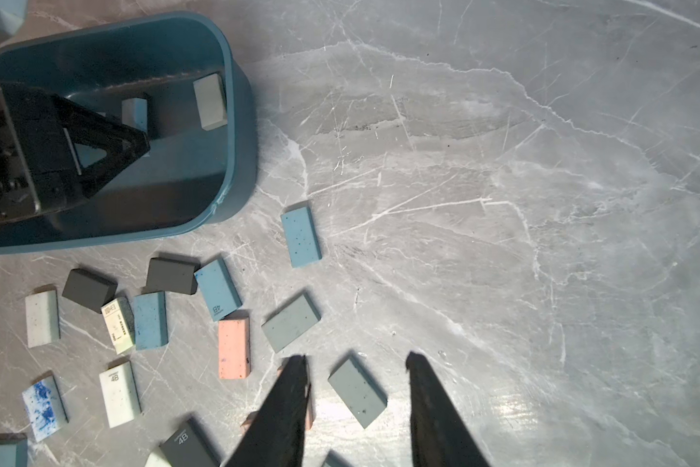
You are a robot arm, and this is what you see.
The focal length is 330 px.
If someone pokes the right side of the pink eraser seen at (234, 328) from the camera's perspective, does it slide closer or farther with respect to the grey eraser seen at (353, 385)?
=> farther
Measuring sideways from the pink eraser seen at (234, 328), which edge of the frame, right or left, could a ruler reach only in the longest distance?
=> right
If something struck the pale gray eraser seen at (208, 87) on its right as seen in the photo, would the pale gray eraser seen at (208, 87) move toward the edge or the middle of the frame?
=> the edge
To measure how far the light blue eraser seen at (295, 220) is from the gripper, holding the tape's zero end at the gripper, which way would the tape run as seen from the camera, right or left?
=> left
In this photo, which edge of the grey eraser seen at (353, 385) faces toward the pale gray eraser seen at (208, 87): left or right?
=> left
